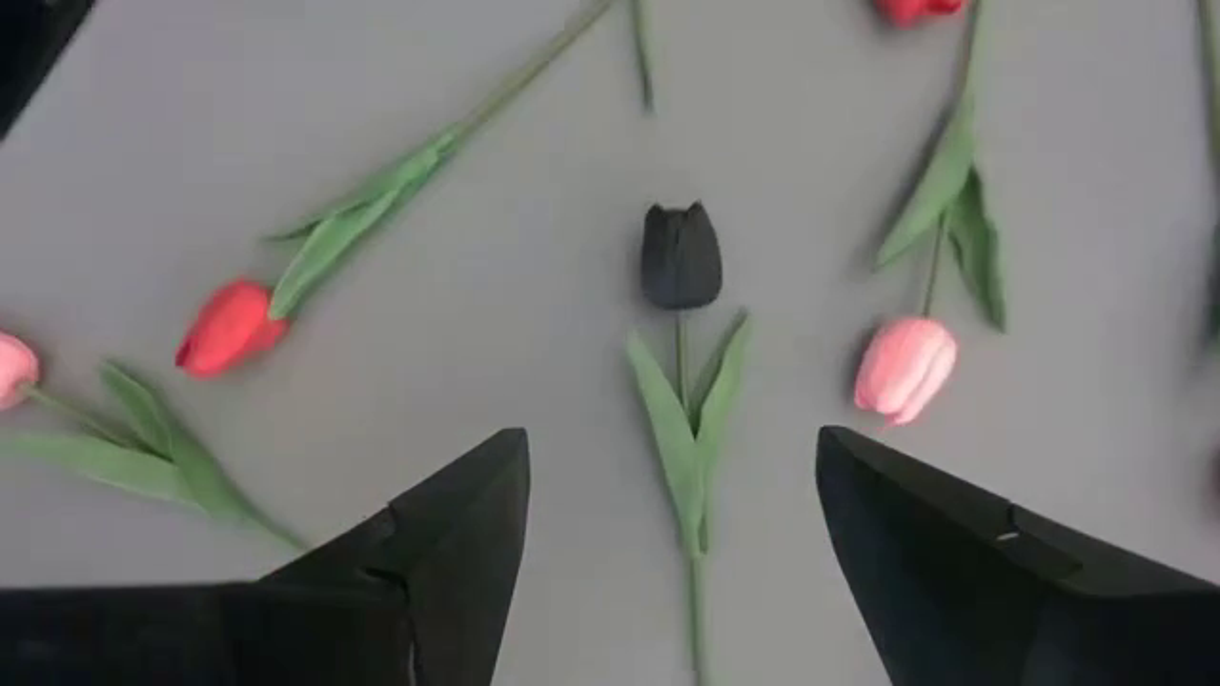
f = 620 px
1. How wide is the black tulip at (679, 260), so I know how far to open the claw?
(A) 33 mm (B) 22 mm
A
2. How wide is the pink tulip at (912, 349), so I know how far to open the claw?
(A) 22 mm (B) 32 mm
B
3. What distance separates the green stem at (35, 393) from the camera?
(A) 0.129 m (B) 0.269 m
B
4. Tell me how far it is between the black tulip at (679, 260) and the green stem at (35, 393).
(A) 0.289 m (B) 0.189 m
A
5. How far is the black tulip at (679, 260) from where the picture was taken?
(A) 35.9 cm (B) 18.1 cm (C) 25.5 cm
C
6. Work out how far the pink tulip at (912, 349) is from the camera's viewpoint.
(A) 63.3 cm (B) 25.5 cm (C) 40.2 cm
B
